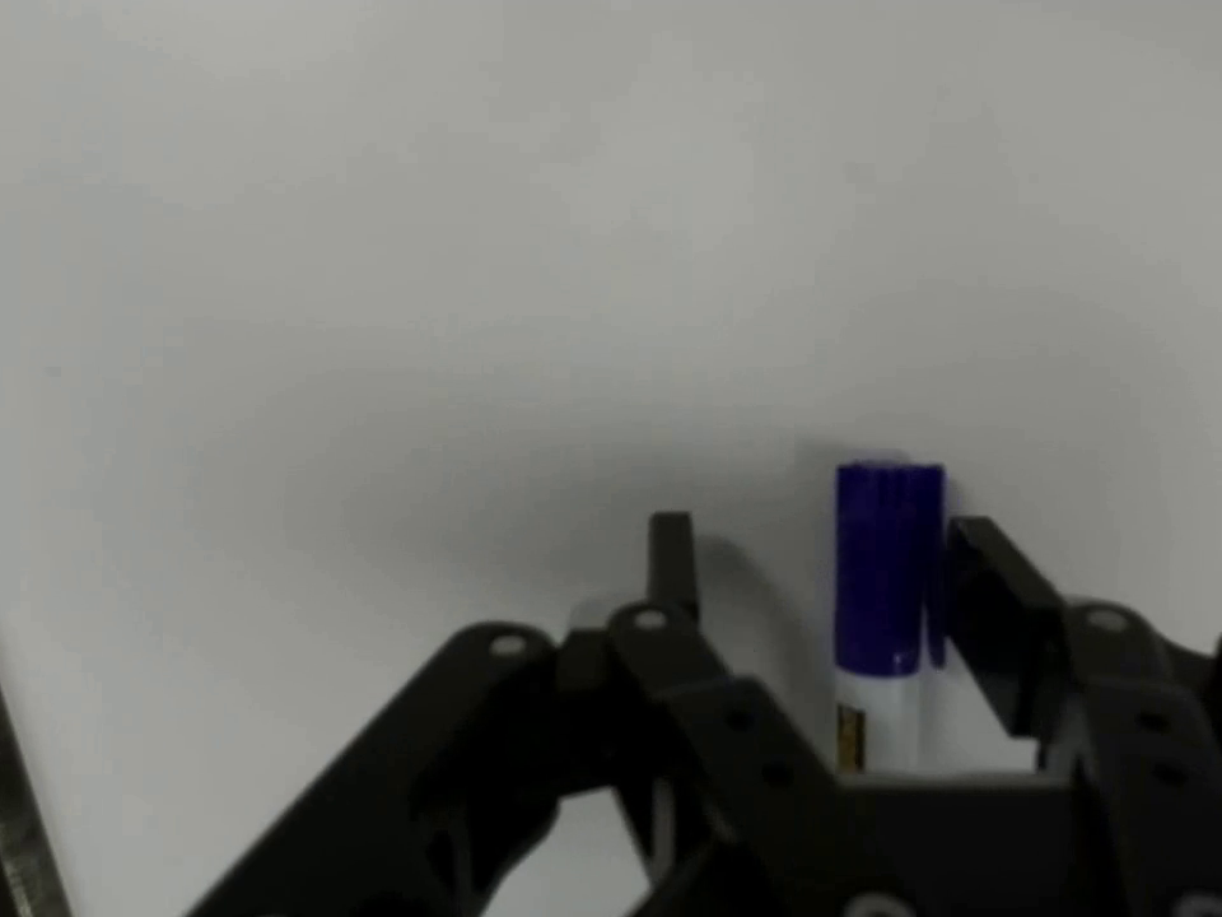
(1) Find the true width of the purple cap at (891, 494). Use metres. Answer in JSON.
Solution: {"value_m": 0.018}
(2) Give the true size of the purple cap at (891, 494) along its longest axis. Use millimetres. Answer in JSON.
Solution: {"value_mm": 38}
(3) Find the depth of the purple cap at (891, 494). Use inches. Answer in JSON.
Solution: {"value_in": 6.4}
